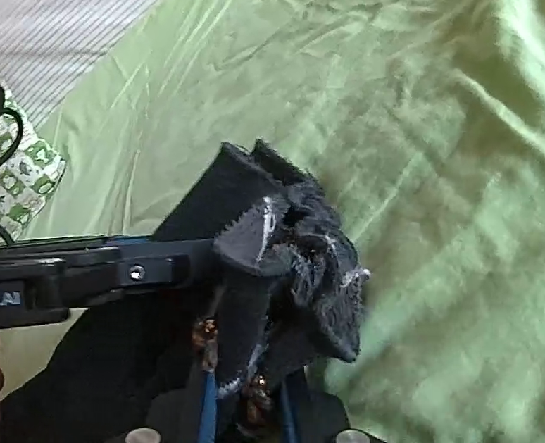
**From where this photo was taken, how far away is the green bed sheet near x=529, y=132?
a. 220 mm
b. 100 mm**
b

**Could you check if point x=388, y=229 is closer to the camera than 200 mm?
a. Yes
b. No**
a

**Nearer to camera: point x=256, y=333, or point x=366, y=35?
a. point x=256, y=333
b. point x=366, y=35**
a

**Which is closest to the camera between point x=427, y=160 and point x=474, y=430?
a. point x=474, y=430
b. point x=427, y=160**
a

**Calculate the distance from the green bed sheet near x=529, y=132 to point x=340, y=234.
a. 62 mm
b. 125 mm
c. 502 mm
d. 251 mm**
a

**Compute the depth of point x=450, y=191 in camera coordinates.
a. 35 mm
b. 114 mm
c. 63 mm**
b

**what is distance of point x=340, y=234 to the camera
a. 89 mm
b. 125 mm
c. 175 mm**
b

